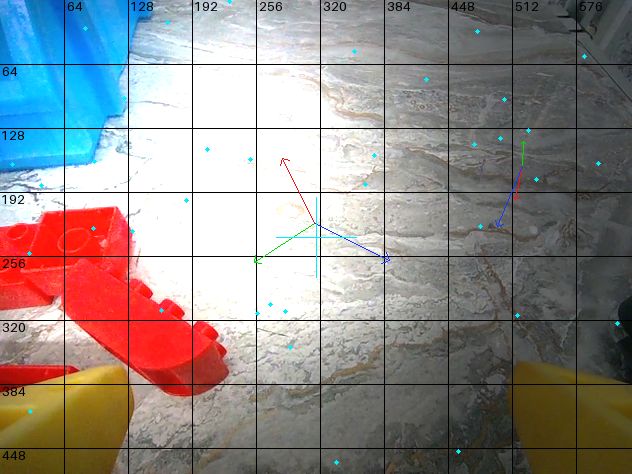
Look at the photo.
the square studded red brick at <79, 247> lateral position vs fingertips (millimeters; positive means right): -103
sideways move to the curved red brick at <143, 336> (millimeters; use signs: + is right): -58
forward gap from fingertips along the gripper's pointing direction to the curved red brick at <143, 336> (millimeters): 31
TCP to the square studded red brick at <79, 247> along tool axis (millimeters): 78
